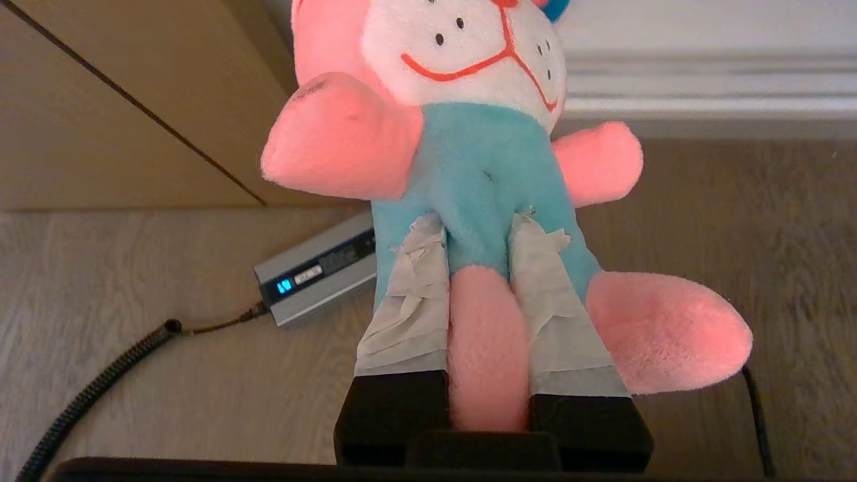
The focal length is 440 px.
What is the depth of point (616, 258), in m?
0.692
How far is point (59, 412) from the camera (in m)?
0.708
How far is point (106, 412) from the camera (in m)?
0.699
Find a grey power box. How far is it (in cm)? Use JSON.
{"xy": [325, 268], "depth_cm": 67.1}
